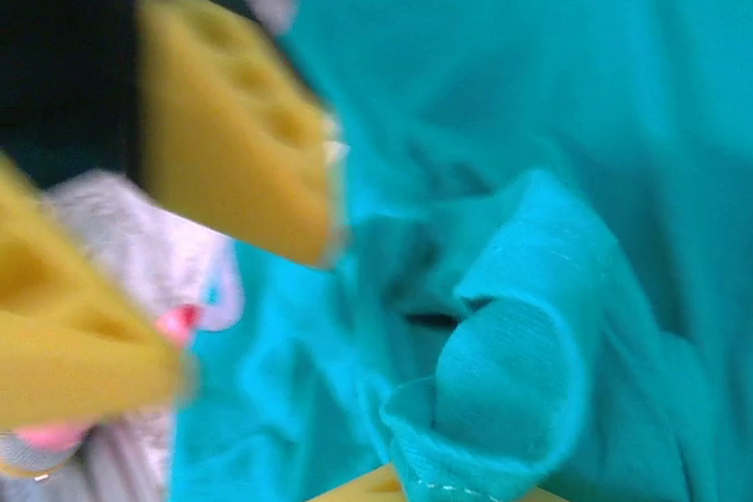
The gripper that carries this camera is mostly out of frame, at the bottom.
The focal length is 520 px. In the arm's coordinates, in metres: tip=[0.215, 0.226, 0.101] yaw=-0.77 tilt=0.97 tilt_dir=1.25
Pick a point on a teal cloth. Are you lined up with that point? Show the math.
Teal cloth: pixel (580, 301)
Spot straight below the gripper: (565, 487)
Gap right in the image ≈ 0.036 m
Gap up in the image ≈ 0.021 m
Image right, in the arm's axes = (cos(yaw), sin(yaw)) = (cos(-0.77), sin(-0.77)) = (0.718, -0.696)
Image up, in the arm's axes = (-sin(yaw), cos(yaw)) = (0.696, 0.718)
Move = gap right × image right + gap up × image up = 0.036 × (0.718, -0.696) + 0.021 × (0.696, 0.718) = (0.040, -0.010) m
Target = tip + move = (0.215, 0.226) + (0.040, -0.010) = (0.255, 0.216) m
Length of the move = √(0.040² + (-0.010)²) = 0.041 m
Lined up (within 0.02 m)? 0.041 ≥ 0.02, so no
